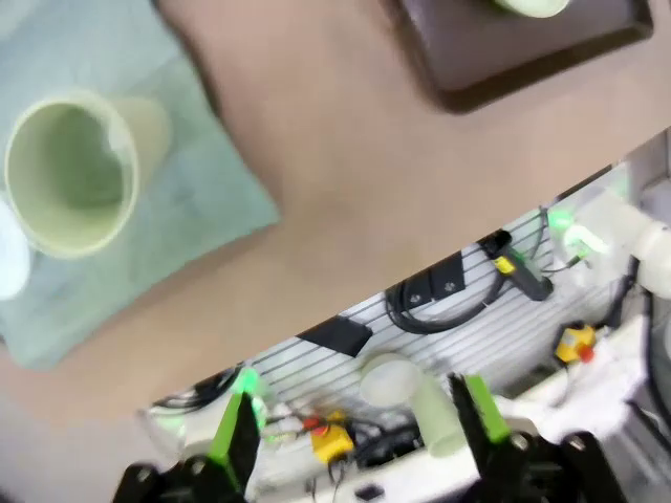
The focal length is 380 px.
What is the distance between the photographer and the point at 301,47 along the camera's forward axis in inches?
11.95

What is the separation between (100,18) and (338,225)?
0.308m

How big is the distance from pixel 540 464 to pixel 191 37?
14.02 inches

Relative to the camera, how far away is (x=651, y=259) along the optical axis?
1.370ft

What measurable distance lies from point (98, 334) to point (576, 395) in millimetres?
899

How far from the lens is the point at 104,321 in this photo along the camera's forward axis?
0.368m

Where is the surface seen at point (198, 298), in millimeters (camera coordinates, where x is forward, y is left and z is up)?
(392, 141, -41)

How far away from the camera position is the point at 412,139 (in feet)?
1.240

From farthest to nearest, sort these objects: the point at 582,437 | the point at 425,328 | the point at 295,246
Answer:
the point at 425,328
the point at 295,246
the point at 582,437

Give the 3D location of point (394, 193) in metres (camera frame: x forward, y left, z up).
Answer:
(0.402, -0.070, 0.072)

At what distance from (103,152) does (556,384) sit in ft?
2.801

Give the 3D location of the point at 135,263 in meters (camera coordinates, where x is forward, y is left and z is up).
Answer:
(0.333, 0.186, -0.004)

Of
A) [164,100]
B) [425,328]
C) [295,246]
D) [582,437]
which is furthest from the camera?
[425,328]

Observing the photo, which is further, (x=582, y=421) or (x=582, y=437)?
(x=582, y=421)

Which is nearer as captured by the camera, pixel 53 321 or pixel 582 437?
pixel 582 437

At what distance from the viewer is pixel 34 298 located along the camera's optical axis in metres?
0.305

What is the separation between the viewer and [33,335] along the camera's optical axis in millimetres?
340

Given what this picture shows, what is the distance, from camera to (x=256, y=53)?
29.5cm

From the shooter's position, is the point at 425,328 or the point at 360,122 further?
the point at 425,328

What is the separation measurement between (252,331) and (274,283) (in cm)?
6.9

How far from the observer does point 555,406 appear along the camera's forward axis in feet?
2.263

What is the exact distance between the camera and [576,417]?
0.719m

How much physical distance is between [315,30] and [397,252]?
0.848 feet
